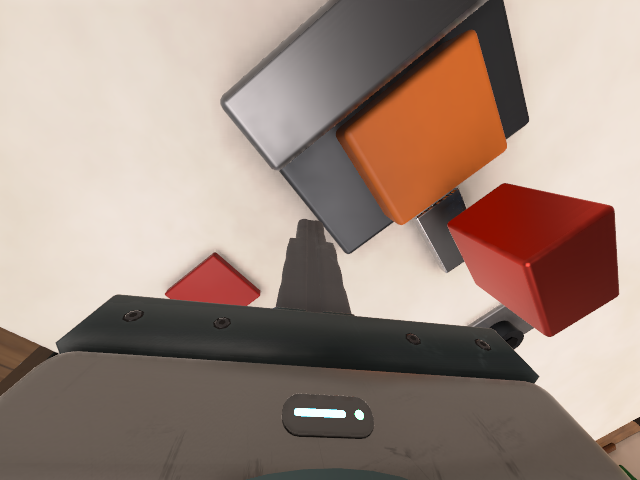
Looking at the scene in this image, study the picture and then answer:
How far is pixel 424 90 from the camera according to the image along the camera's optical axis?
9.37 inches

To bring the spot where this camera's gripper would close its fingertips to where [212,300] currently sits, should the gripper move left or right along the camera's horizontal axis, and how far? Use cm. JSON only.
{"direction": "left", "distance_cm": 15.8}

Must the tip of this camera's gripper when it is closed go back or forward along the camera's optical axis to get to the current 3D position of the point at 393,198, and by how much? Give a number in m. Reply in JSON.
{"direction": "forward", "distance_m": 0.073}

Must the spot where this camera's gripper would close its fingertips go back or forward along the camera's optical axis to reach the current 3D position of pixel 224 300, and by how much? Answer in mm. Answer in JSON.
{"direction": "forward", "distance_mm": 163}

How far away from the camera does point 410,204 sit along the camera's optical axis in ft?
0.945

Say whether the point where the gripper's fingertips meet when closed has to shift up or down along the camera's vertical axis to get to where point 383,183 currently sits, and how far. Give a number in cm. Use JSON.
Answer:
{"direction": "up", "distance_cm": 5.8}

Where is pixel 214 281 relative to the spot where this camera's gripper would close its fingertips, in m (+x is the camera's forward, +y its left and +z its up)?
(0.146, 0.150, -0.069)

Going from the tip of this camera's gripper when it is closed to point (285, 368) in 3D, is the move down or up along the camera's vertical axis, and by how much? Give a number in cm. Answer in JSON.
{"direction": "down", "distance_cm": 3.8}

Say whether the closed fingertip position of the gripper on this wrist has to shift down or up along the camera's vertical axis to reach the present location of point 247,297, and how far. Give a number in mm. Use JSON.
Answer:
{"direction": "down", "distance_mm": 99}

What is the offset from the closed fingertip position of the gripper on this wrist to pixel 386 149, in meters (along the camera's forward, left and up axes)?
(0.047, -0.082, 0.092)

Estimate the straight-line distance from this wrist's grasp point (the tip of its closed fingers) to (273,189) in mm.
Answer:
148

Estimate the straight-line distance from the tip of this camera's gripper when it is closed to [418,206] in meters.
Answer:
0.160

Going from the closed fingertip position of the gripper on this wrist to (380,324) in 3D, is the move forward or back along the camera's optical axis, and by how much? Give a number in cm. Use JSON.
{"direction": "back", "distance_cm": 13.0}

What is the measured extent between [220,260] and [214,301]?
7.3 cm

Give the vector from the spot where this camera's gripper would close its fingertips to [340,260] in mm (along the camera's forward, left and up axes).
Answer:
(190, -44, -41)

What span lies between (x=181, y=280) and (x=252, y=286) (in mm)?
102

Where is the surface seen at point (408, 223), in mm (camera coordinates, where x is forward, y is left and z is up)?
(392, -148, 28)

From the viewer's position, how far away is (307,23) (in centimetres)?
19.3

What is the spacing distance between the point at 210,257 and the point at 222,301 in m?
0.079

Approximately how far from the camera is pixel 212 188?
1.032 feet
